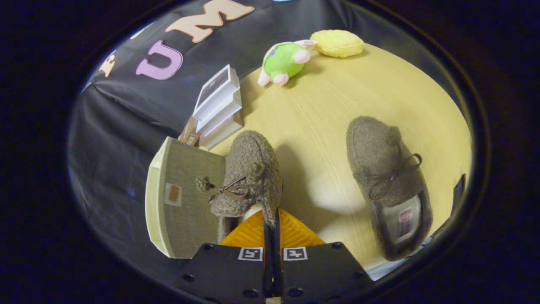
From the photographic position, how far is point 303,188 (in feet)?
0.77

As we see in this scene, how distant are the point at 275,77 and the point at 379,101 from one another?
0.842 feet

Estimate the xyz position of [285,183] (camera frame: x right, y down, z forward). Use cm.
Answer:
(2.3, 5.6, 25.5)

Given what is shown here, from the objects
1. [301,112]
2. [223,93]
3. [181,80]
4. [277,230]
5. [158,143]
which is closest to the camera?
[277,230]

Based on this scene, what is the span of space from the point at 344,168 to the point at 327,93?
197 mm

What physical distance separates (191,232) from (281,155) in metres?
0.24

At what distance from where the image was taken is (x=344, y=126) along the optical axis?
22.6 centimetres

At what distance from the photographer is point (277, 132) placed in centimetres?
30.5

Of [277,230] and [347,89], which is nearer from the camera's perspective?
[277,230]

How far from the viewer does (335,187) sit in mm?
203

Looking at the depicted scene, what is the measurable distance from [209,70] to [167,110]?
0.46 meters

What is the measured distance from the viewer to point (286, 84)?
1.128 ft

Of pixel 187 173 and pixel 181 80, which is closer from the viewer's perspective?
pixel 187 173

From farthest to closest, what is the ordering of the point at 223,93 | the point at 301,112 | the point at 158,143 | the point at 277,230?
the point at 158,143
the point at 223,93
the point at 301,112
the point at 277,230

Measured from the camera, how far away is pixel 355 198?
179 millimetres

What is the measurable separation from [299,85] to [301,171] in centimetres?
25.8

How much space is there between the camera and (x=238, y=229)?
0.10m

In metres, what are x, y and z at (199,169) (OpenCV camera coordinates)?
(-0.152, 0.029, 0.258)

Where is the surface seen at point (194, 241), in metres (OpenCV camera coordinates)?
(-0.130, 0.159, 0.160)

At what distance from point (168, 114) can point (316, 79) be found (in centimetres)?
98.8

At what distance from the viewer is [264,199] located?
12.6 cm

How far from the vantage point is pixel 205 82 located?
63.7 cm

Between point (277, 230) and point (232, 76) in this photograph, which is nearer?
point (277, 230)
